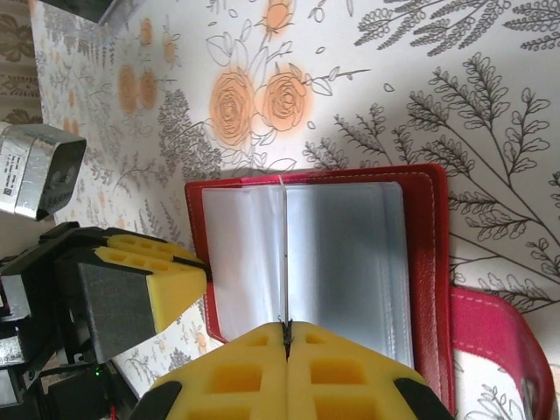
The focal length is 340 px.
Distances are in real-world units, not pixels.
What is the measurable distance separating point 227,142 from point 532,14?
5.62 inches

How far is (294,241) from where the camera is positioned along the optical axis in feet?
0.51

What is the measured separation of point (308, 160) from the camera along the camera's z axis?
15.1 cm

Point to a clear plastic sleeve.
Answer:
[285,254]

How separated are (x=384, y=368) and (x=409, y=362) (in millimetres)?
66

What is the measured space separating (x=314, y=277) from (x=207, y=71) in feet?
0.43

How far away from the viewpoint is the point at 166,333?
0.970 feet

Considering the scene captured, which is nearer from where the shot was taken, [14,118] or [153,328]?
[153,328]

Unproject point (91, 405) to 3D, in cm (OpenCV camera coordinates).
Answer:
(-22.7, 23.3, 40.1)

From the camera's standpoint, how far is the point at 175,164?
0.789 feet

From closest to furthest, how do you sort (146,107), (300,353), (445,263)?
(300,353) → (445,263) → (146,107)

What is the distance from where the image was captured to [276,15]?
15.3 cm

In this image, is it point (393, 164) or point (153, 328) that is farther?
point (153, 328)

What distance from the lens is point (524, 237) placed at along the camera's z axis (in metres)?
0.10

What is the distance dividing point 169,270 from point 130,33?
0.19 metres

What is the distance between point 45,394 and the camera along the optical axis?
0.39 meters

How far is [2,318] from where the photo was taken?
6.16 inches

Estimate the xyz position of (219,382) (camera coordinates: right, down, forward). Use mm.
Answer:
(-13, 35, 69)
